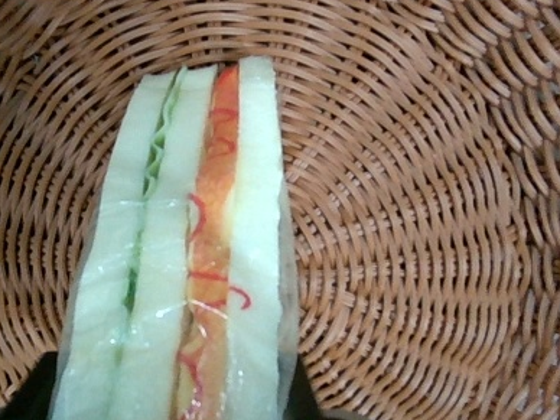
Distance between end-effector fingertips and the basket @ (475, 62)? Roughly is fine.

~0.15 m

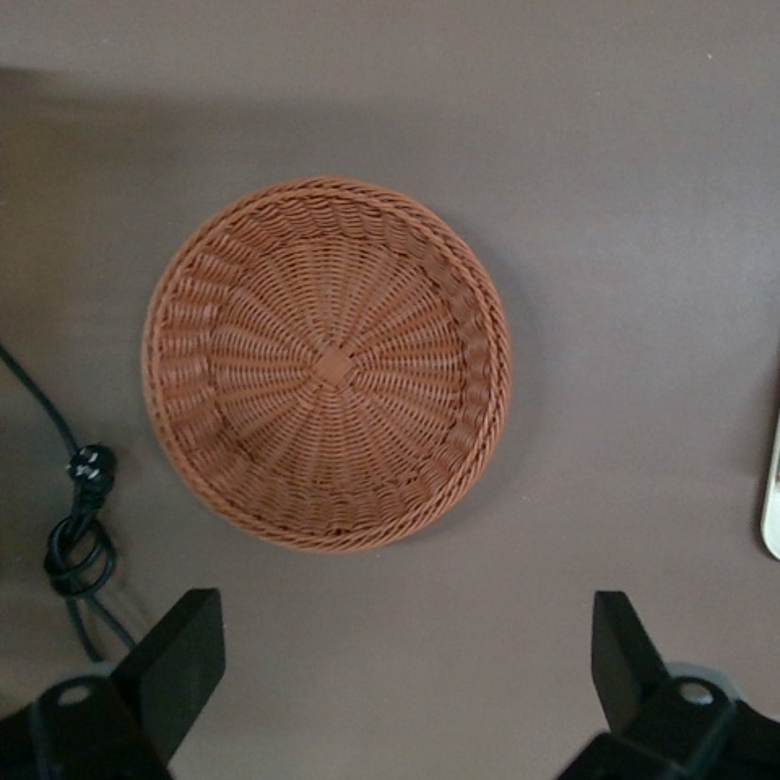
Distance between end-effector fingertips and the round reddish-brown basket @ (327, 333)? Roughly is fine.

~0.39 m

